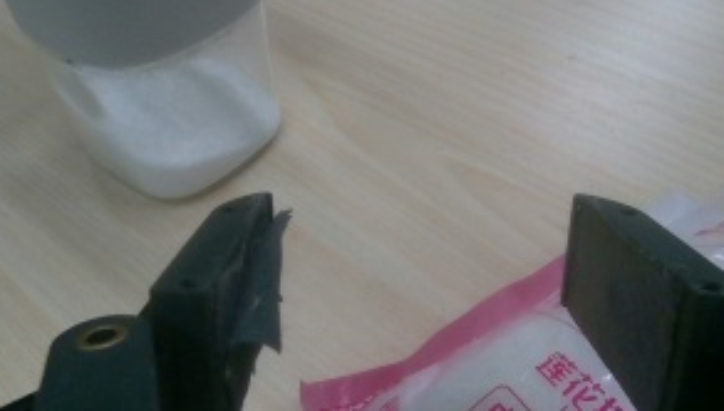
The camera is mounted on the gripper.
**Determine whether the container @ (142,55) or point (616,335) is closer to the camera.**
point (616,335)

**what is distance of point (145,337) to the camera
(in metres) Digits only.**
0.066

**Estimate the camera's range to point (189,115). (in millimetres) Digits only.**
192

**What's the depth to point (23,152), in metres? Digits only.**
0.237

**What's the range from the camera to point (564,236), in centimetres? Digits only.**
20.9

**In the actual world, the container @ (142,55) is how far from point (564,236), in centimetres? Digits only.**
16.3

